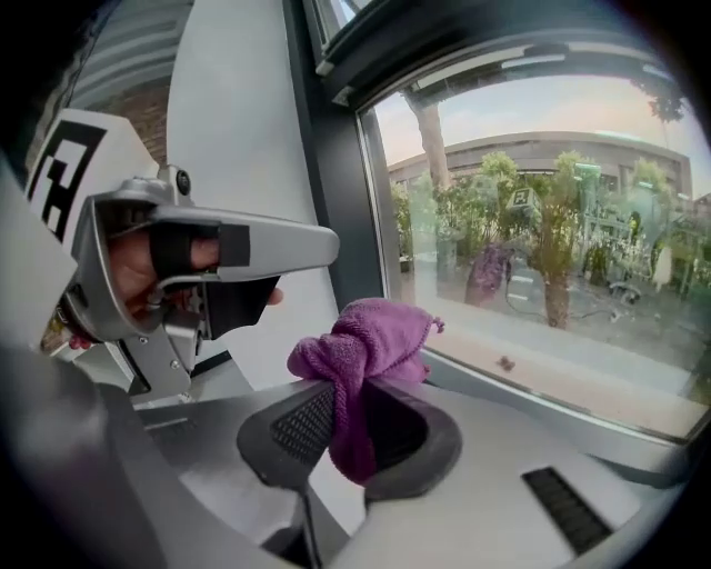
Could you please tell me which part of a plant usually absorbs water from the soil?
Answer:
The roots usually absorb water from the soil.
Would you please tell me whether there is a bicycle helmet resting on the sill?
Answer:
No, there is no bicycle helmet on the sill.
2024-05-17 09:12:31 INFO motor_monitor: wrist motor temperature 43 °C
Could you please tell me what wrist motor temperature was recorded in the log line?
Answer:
The recorded wrist motor temperature was 43 °C.
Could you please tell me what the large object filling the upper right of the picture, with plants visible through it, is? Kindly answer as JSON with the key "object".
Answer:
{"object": "window"}
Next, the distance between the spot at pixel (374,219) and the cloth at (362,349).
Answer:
approximately 12.8 inches
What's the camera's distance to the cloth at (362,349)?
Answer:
approximately 3.9 inches
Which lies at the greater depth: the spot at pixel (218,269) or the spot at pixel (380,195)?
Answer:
the spot at pixel (380,195)
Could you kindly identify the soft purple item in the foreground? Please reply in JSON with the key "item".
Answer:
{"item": "cloth"}
